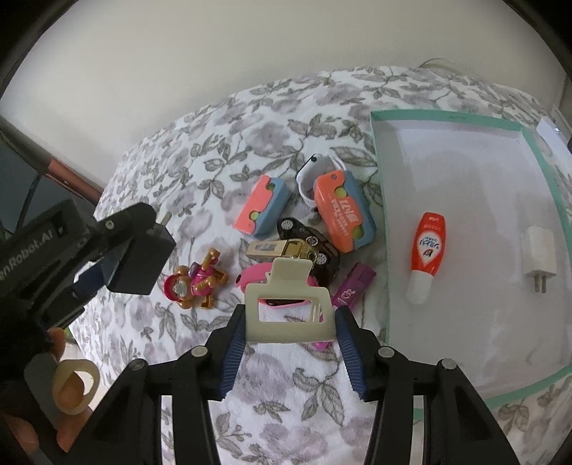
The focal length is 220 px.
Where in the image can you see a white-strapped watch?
[314, 171]

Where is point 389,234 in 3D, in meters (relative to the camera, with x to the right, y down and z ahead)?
(0.086, -0.015, 0.176)

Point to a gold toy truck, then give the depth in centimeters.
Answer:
[283, 250], 16.8 centimeters

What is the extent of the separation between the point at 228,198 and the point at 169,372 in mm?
244

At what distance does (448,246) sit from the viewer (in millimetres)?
159

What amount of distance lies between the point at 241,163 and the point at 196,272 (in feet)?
0.543

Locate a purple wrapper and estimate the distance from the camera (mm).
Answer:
[354,289], 174 mm

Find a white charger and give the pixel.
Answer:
(540,258)

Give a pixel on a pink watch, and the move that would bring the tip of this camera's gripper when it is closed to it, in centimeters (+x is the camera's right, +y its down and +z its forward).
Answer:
[255, 275], offset (-2.8, -1.8, 4.2)

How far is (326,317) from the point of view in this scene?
11.1cm

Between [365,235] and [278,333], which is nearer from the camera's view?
[278,333]

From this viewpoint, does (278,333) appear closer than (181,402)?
No

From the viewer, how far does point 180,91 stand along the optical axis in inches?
16.10

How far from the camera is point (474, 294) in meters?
0.137

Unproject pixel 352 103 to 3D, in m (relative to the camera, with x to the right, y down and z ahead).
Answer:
(0.090, -0.214, 0.256)

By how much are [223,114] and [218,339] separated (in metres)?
0.443

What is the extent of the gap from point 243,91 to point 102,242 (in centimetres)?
46.3

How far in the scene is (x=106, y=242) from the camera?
0.284 feet

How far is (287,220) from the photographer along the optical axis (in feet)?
0.635

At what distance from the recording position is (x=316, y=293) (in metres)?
0.121

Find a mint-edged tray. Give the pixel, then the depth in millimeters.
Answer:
(446, 116), 173 millimeters

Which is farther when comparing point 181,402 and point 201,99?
point 201,99

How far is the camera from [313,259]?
16.7 centimetres
